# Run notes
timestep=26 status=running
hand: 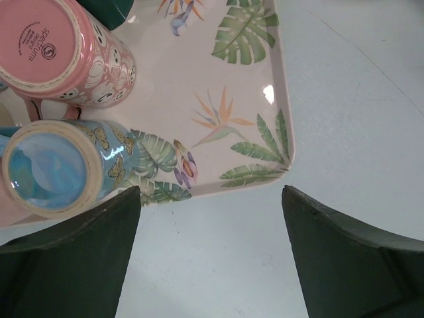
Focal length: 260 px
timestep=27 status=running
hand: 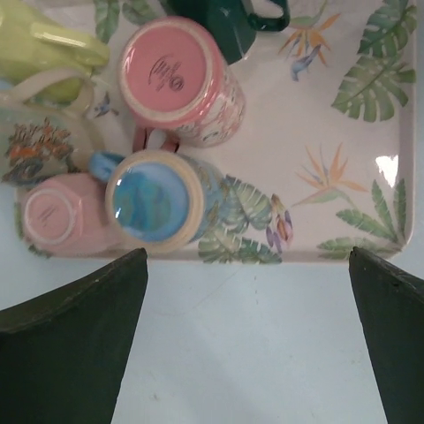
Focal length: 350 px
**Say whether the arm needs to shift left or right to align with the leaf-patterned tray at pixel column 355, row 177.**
right

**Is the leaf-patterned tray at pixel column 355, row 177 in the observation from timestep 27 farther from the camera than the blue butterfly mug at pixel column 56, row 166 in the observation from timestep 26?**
yes

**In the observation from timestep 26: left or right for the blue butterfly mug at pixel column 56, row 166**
left

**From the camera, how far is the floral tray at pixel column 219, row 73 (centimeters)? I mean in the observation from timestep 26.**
approximately 31.3cm

